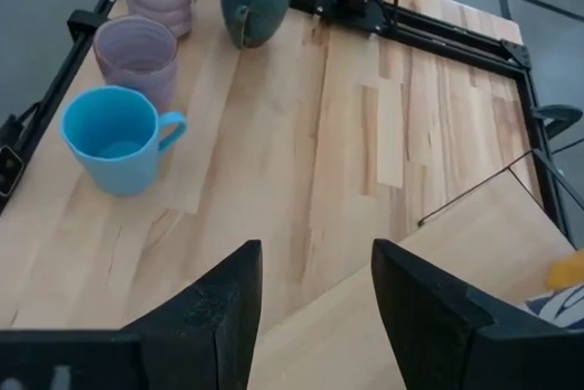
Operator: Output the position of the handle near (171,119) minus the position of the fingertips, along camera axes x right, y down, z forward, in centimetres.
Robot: -13.3, -9.4, 27.4
